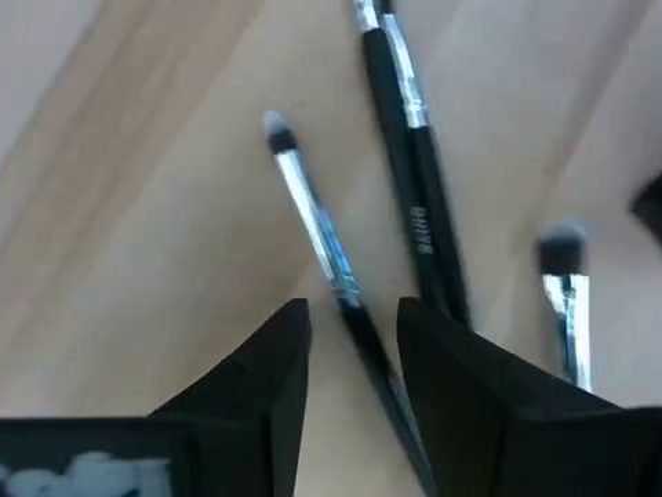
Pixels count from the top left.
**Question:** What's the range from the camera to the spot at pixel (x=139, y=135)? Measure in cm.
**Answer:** ~10.3 cm

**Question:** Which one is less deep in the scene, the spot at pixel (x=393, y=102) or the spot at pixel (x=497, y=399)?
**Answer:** The spot at pixel (x=497, y=399)

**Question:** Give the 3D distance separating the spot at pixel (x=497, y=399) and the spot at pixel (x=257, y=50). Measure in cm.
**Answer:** ~9.2 cm

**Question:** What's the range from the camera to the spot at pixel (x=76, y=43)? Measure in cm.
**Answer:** ~10.2 cm

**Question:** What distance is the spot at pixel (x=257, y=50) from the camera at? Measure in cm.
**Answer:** ~10.8 cm

